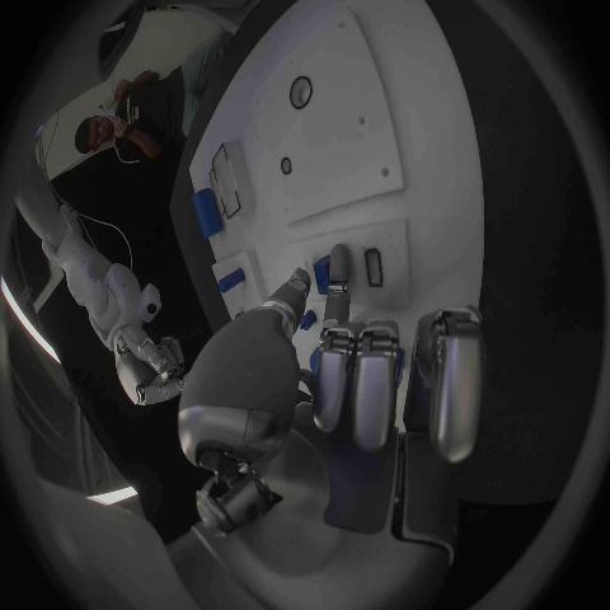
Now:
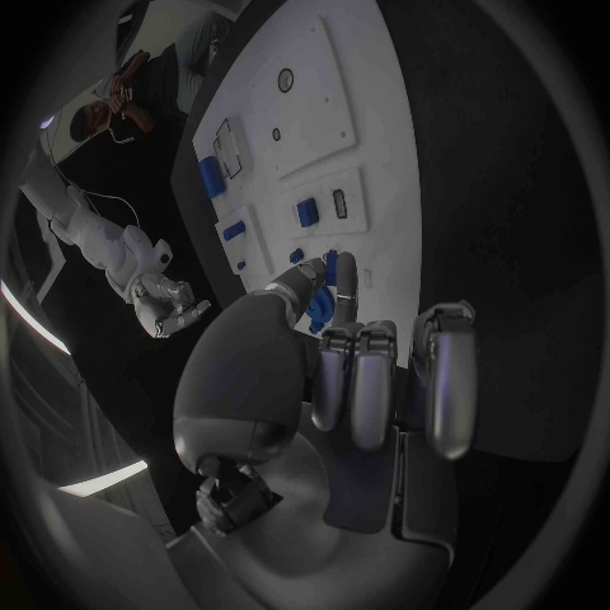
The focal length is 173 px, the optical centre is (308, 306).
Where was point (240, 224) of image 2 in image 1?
[240, 272]
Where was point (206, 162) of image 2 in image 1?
[202, 194]
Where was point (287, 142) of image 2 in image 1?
[301, 177]
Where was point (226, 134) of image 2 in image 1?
[223, 163]
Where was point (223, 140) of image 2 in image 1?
[219, 170]
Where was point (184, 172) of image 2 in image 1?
[182, 203]
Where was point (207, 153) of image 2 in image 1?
[204, 184]
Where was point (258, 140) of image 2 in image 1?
[262, 172]
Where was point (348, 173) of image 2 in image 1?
[389, 227]
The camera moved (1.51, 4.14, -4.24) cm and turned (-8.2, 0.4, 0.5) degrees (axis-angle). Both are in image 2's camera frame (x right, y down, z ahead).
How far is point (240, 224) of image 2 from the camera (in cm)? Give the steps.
Match in image 1: (240, 272)
Lens distortion: too large to triangulate
Depth ≈ 25.5 cm
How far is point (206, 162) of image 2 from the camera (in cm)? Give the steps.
Match in image 1: (202, 194)
Lens distortion: too large to triangulate
Depth ≈ 22.1 cm
